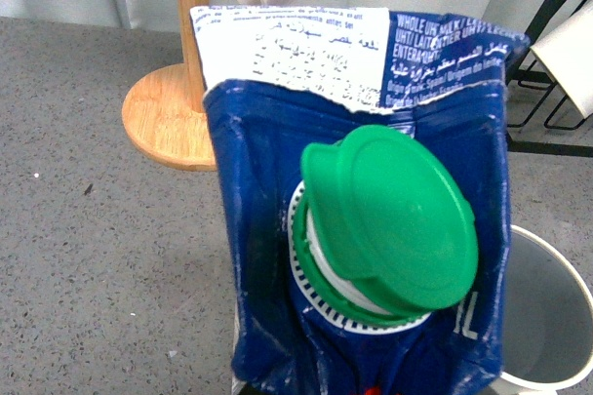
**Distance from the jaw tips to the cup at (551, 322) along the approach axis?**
Counting only the direction the gripper points, the cup at (551, 322) is ahead of the jaw tips by 70 mm.

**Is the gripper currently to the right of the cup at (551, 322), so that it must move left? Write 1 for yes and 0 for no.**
0

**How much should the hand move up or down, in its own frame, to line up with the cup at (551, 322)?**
The TCP, moving up or down in gripper coordinates to center on the cup at (551, 322), needs to go 63 mm down.

